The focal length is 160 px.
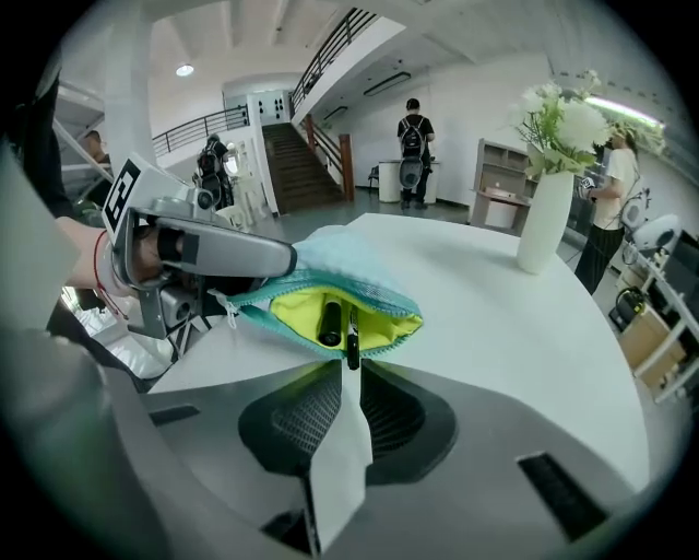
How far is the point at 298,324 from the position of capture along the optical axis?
12.2 cm

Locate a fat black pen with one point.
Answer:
(330,321)

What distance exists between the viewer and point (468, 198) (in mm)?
2251

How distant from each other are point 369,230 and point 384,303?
0.33 metres

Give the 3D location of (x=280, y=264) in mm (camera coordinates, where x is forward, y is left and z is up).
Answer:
(103, 47, 10)

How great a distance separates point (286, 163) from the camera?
9.911ft

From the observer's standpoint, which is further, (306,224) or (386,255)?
(306,224)

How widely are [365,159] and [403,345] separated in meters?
4.39

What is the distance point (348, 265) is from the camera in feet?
0.40

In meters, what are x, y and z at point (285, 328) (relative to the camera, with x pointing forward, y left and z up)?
(0.118, 0.050, -0.037)

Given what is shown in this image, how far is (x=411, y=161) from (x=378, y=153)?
53.48 inches

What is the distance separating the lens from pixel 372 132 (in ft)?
9.38

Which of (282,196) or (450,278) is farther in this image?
(282,196)

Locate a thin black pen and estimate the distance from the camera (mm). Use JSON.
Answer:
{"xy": [352, 338], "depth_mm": 109}

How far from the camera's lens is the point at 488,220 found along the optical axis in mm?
1494

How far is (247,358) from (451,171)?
3.37 metres

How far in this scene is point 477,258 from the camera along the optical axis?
0.880ft

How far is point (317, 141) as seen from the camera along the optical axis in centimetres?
332.7

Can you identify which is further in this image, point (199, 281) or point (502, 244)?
point (502, 244)
